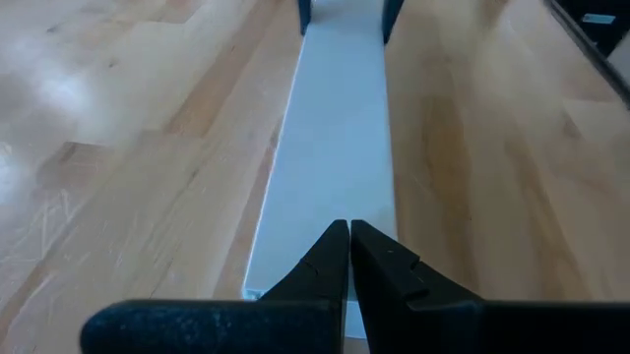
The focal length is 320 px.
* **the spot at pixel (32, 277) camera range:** 14.8 centimeters
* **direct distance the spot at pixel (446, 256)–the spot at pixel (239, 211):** 11.3 centimeters
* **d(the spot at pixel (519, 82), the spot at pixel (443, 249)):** 20.0 centimeters
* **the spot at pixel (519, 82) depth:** 27.9 centimeters
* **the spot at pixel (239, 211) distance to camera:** 17.8 centimeters
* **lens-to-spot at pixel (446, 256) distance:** 16.5 centimeters
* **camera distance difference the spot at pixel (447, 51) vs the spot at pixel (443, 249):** 14.1 centimeters
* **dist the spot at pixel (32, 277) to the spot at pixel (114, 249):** 3.5 centimeters
